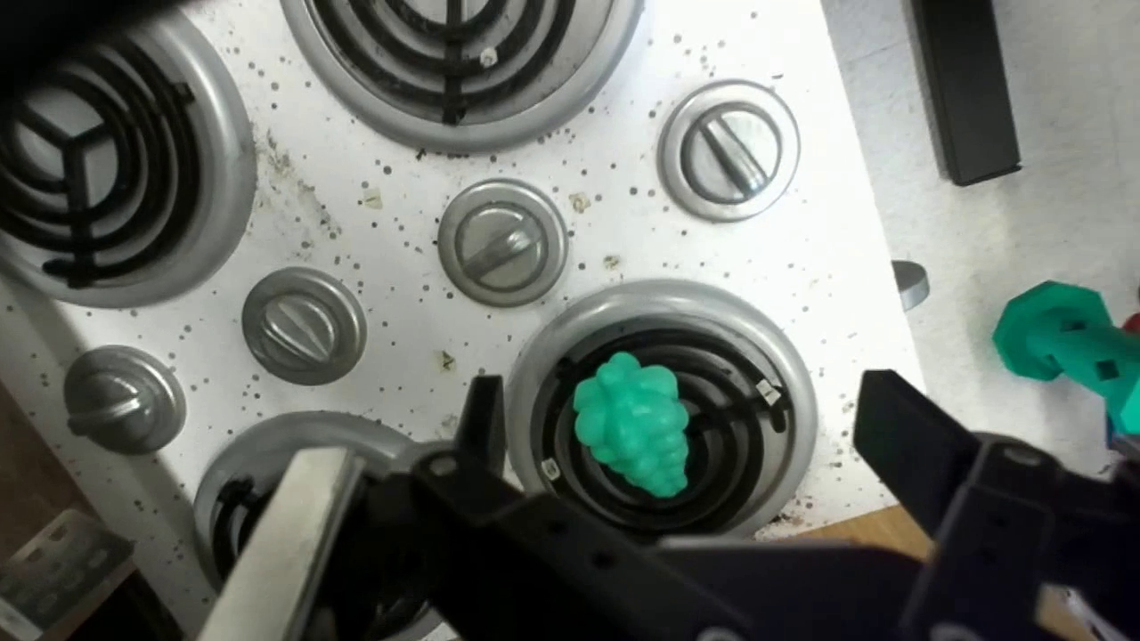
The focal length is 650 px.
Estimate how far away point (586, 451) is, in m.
0.276
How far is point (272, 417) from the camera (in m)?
0.297
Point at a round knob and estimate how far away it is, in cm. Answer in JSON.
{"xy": [303, 314], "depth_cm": 27.4}
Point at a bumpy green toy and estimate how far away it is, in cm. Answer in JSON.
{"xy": [631, 421], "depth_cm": 22.5}
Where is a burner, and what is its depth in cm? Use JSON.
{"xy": [465, 74], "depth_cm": 24.0}
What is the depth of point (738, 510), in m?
0.281
